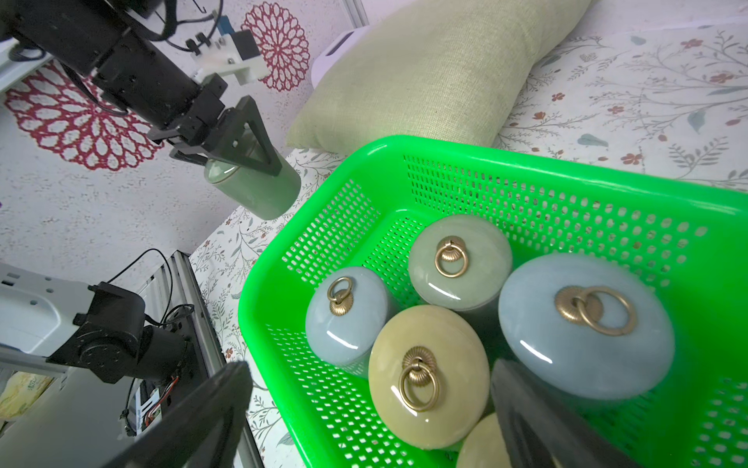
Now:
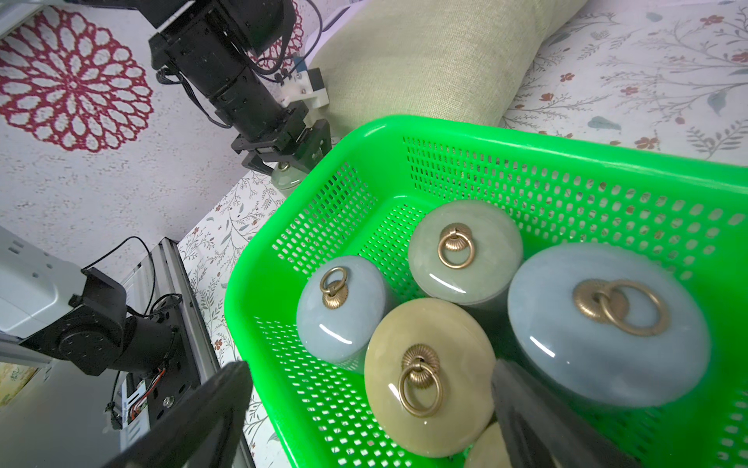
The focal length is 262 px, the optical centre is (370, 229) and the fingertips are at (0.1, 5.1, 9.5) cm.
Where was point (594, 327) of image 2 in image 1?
[572, 329]
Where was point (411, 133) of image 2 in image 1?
[411, 152]
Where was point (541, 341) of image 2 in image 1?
[527, 341]
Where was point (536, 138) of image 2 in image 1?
[524, 158]
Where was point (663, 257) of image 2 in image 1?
[643, 266]
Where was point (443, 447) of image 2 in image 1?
[439, 440]
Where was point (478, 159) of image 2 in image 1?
[473, 176]
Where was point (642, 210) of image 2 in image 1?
[620, 223]
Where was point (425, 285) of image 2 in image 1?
[424, 293]
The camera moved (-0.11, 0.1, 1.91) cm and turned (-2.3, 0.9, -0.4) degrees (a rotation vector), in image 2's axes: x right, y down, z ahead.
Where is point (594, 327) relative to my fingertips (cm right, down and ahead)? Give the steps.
Same point in image 1: (572, 329)
Lens distortion: small
Corrected for the turn = (572, 329) rotated by (2.3, -0.9, 0.4) degrees = (562, 317)
Disparity in x = 562 - 594 = -32 px
Pixels from centre = 562 - 370 = 192 px
Depth = (focal length × move right - pixels from centre × move ahead) / disparity = (262 × (-0.11) - 192 × 1.91) / (-32) = (-28.82 - 366.72) / (-32) = -395.54 / (-32) = 12.4 cm
Right of the camera ≈ 10.6 cm
Down from the camera ≈ 4.4 cm
From the fingertips = (right, down, depth) - fingertips = (10.6, 4.4, 12.4) - (0.1, 5.1, 9.5) = (10.5, -0.7, 2.9) cm
Is that point where the fingertips would close? no
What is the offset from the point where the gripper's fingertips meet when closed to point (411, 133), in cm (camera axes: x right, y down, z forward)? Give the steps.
Same point in image 1: (411, 152)
Lens distortion: small
Corrected for the turn = (411, 152) rotated by (2.3, -0.9, 0.4) degrees = (408, 141)
Disparity in y = 141 - 133 = 8 px, too small to triangulate
Depth ≈ 28.5 cm
Right of the camera ≈ 4.4 cm
Down from the camera ≈ -9.7 cm
From the fingertips = (right, down, depth) - fingertips = (4.4, -9.7, 28.5) - (0.1, 5.1, 9.5) = (4.3, -14.8, 19.0) cm
Is that point where the fingertips would close? no
